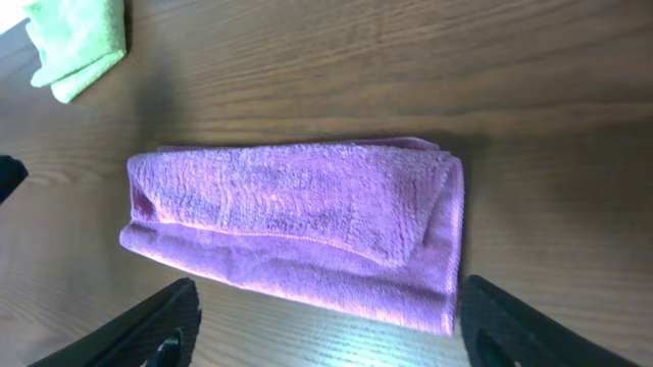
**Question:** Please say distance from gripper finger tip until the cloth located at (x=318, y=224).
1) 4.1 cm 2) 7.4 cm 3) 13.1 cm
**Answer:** 3

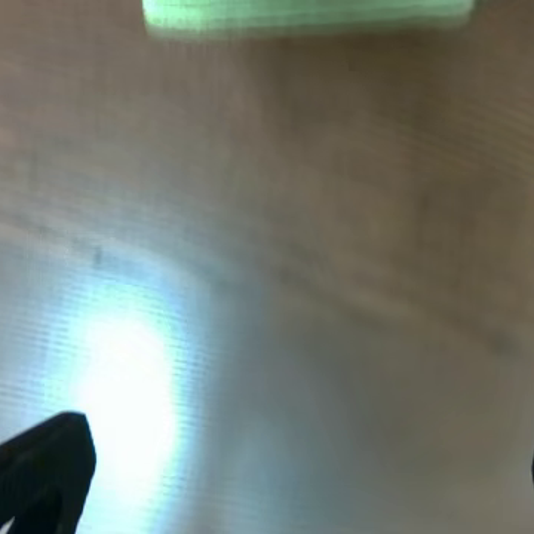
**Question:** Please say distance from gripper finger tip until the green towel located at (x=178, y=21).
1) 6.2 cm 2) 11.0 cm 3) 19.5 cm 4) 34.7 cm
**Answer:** 3

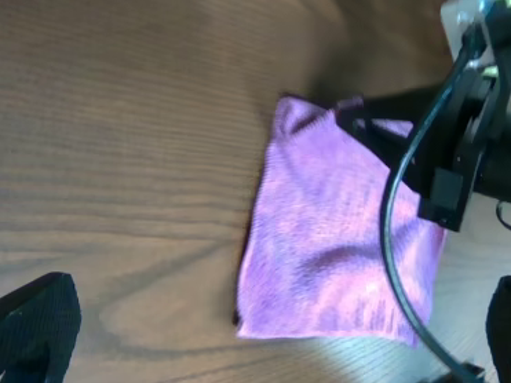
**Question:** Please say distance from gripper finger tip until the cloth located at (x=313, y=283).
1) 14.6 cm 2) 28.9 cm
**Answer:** 2

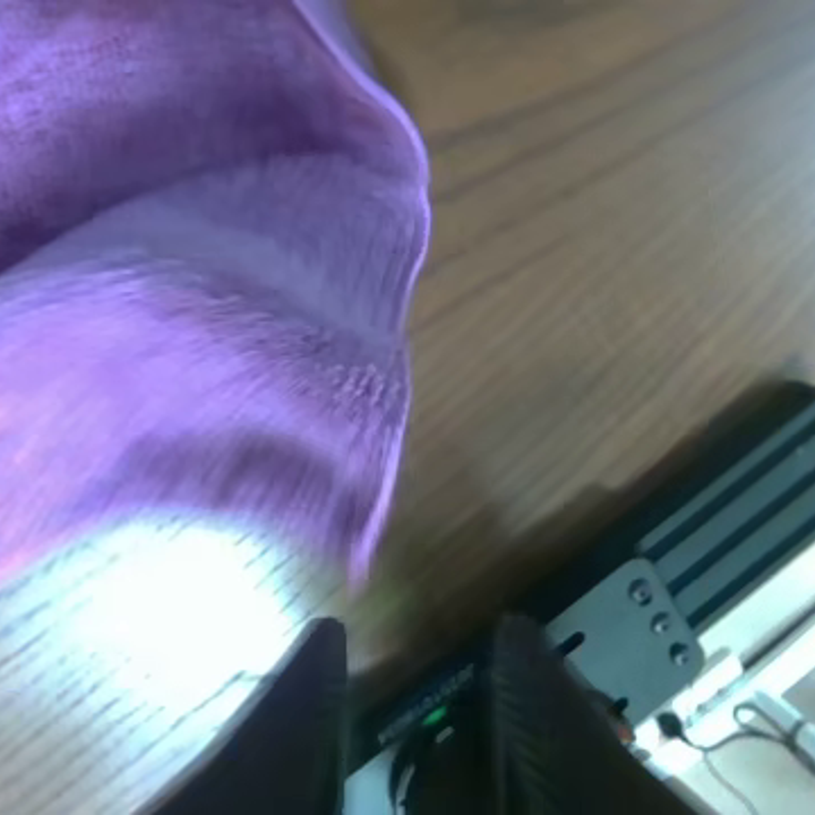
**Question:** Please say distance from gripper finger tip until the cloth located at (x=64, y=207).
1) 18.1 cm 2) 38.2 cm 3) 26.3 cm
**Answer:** 1

